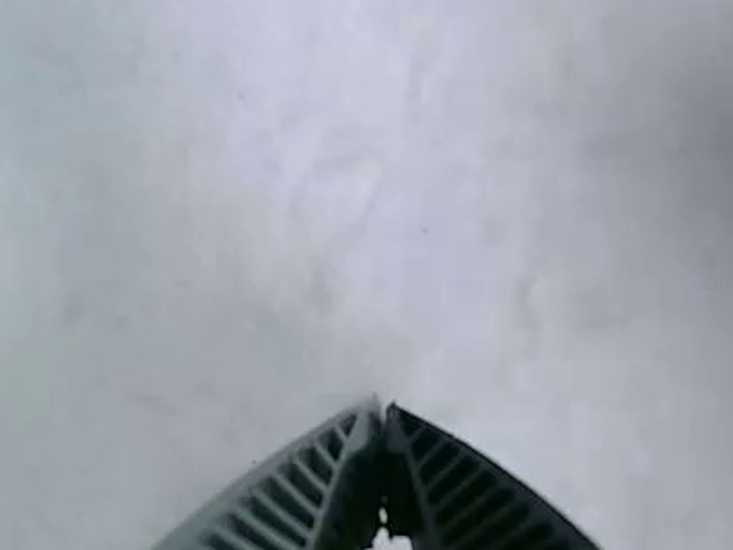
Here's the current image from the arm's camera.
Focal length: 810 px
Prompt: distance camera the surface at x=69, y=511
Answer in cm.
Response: Around 17.7 cm

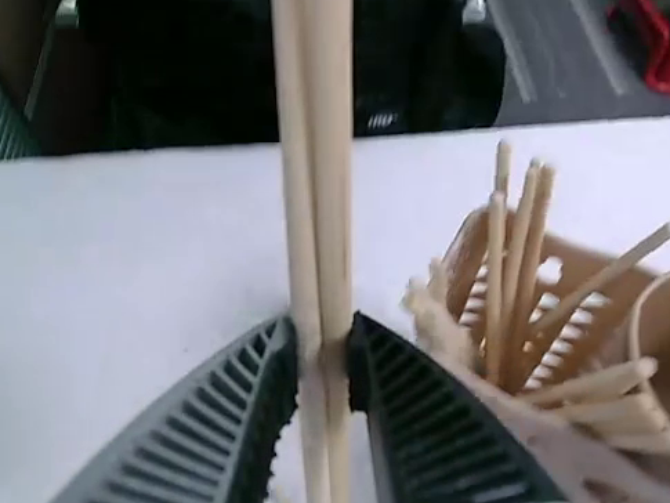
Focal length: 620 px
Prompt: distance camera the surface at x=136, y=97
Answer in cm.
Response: Around 78.9 cm

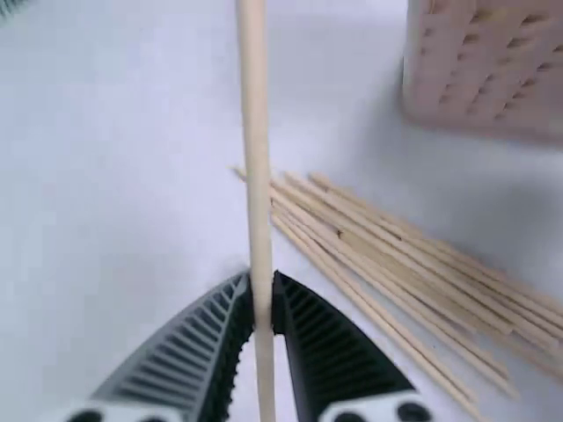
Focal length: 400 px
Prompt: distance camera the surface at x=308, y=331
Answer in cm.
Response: Around 10.3 cm

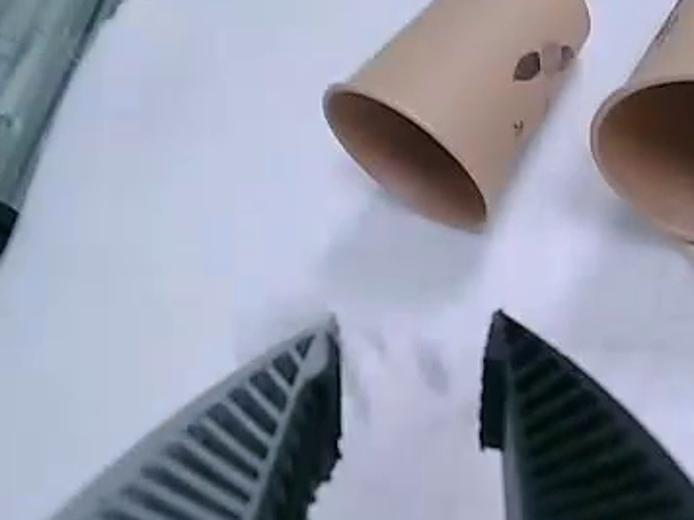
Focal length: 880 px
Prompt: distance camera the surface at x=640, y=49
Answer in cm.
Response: Around 31.5 cm

